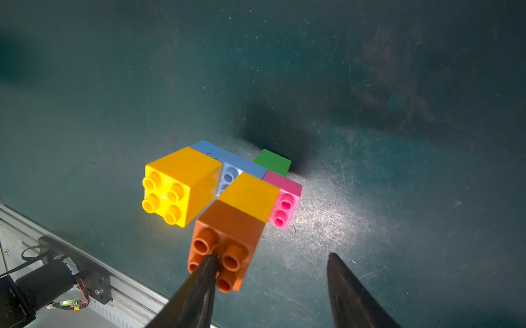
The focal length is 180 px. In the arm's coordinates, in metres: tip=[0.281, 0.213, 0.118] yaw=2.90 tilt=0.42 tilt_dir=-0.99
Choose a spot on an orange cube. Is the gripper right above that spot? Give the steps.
Orange cube: pixel (228, 227)
Going straight down, the gripper lands at: (288, 219)
Offset right in the picture ≈ -0.020 m
Offset up in the picture ≈ 0.019 m, ignoring height (the point only appears below the landing spot because of the viewpoint)
Picture right, in the arm's axes = (cos(yaw), sin(yaw)) = (cos(2.90), sin(2.90)) = (-0.971, 0.239)
Picture up, in the arm's axes = (-sin(yaw), cos(yaw)) = (-0.239, -0.971)
Move = offset right × picture right + offset up × picture up = -0.020 × (-0.971, 0.239) + 0.019 × (-0.239, -0.971) = (0.015, -0.023) m
Target = tip + move = (0.281, 0.213) + (0.015, -0.023) = (0.296, 0.190) m
Distance to move = √(0.015² + (-0.023)²) = 0.027 m
Lined up (within 0.02 m)? 0.027 ≥ 0.02, so no
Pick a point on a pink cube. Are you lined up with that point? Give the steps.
Pink cube: pixel (285, 198)
Going straight down, the gripper lands at: (288, 219)
Offset right in the picture ≈ -0.003 m
Offset up in the picture ≈ 0.016 m
Picture right, in the arm's axes = (cos(yaw), sin(yaw)) = (cos(2.90), sin(2.90)) = (-0.971, 0.239)
Picture up, in the arm's axes = (-sin(yaw), cos(yaw)) = (-0.239, -0.971)
Move = offset right × picture right + offset up × picture up = -0.003 × (-0.971, 0.239) + 0.016 × (-0.239, -0.971) = (-0.001, -0.016) m
Target = tip + move = (0.281, 0.213) + (-0.001, -0.016) = (0.280, 0.197) m
Distance to move = √((-0.001)² + (-0.016)²) = 0.016 m
Lined up (within 0.02 m)? 0.016 < 0.02, so yes
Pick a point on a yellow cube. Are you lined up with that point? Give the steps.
Yellow cube: pixel (176, 184)
Going straight down, the gripper lands at: (288, 219)
Offset right in the picture ≈ -0.064 m
Offset up in the picture ≈ 0.033 m
Picture right, in the arm's axes = (cos(yaw), sin(yaw)) = (cos(2.90), sin(2.90)) = (-0.971, 0.239)
Picture up, in the arm's axes = (-sin(yaw), cos(yaw)) = (-0.239, -0.971)
Move = offset right × picture right + offset up × picture up = -0.064 × (-0.971, 0.239) + 0.033 × (-0.239, -0.971) = (0.054, -0.047) m
Target = tip + move = (0.281, 0.213) + (0.054, -0.047) = (0.335, 0.166) m
Distance to move = √(0.054² + (-0.047)²) = 0.072 m
Lined up (within 0.02 m)? 0.072 ≥ 0.02, so no
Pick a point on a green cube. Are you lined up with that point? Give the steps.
Green cube: pixel (273, 161)
Going straight down, the gripper lands at: (288, 219)
Offset right in the picture ≈ -0.023 m
Offset up in the picture ≈ 0.035 m
Picture right, in the arm's axes = (cos(yaw), sin(yaw)) = (cos(2.90), sin(2.90)) = (-0.971, 0.239)
Picture up, in the arm's axes = (-sin(yaw), cos(yaw)) = (-0.239, -0.971)
Move = offset right × picture right + offset up × picture up = -0.023 × (-0.971, 0.239) + 0.035 × (-0.239, -0.971) = (0.014, -0.039) m
Target = tip + move = (0.281, 0.213) + (0.014, -0.039) = (0.295, 0.174) m
Distance to move = √(0.014² + (-0.039)²) = 0.041 m
Lined up (within 0.02 m)? 0.041 ≥ 0.02, so no
